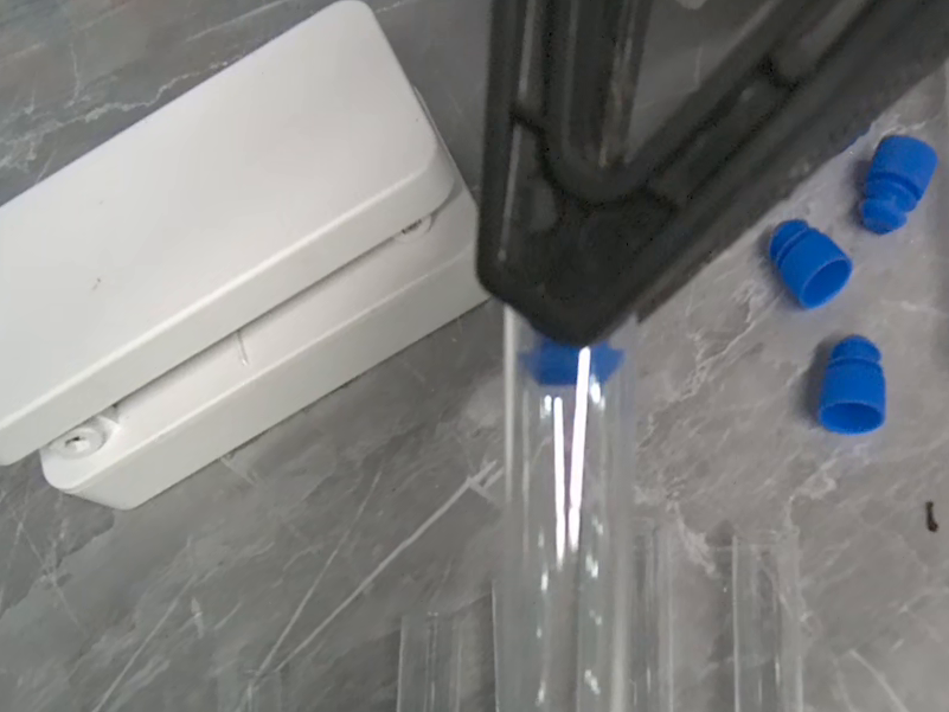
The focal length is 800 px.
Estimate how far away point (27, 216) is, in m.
0.214
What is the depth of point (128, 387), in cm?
20.4
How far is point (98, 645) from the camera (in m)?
0.230
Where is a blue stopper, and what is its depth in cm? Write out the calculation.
Location: (850, 408)
Edges: (851, 337), (851, 434)
Size in the image = 434 − 337 = 97 px
Physical size ≈ 2.2 cm
Distance = focal length × physical size / size in the image = 800 × 2.2 / 97 = 18.1 cm
